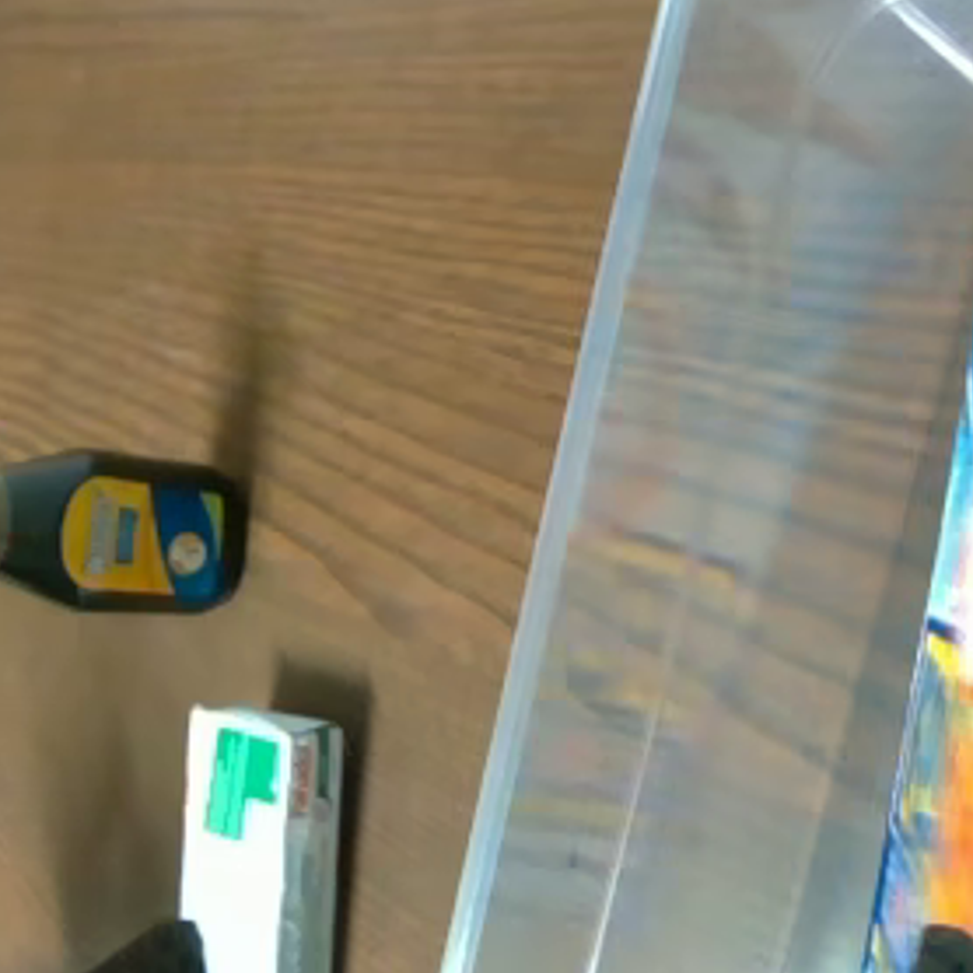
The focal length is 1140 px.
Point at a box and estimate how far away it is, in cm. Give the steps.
Location: (260, 754)
Edge pixels: (184, 916), (334, 923)
Apparent size = √((334 - 184)² + (923 - 916)²) = 150 px
Actual size ≈ 4.7 cm
Distance from the camera = focal length × actual size / apparent size = 1140 × 4.7 / 150 = 35.7 cm
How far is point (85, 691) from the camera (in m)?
0.466
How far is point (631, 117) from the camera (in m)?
0.285
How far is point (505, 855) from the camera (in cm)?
30.4
